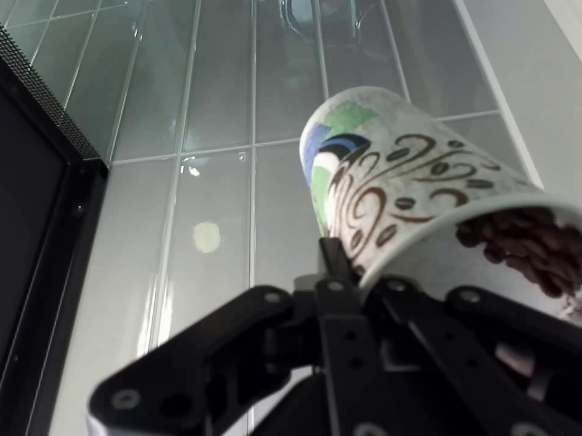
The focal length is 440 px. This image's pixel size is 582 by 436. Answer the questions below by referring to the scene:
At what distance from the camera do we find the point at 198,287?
502mm

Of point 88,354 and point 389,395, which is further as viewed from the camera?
point 88,354

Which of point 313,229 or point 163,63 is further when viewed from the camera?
point 163,63

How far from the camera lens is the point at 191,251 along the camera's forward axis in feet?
1.73

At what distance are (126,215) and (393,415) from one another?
1.801 ft

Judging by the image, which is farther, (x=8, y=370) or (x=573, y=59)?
(x=573, y=59)

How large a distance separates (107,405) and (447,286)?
13.1 cm

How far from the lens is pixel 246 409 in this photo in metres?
0.11

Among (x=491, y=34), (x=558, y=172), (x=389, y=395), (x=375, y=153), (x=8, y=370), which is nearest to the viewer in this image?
(x=389, y=395)

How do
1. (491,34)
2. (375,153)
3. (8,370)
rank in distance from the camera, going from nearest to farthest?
(375,153), (8,370), (491,34)

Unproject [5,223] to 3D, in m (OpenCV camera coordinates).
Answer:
(-0.295, 0.006, 0.440)

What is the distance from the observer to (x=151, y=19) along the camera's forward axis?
32.19 inches

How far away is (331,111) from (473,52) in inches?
20.47

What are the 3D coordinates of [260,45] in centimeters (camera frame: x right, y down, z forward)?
(-5.0, -27.9, 72.0)

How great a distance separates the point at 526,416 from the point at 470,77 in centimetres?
60.7

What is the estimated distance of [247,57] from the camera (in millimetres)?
708

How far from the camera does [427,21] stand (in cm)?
68.2

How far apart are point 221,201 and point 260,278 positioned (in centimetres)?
12.2

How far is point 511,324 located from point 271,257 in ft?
1.33

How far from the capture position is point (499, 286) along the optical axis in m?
0.17

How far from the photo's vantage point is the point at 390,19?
701 mm

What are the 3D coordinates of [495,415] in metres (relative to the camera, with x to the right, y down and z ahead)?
(0.033, 0.032, 0.075)

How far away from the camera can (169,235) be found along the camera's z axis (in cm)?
54.3
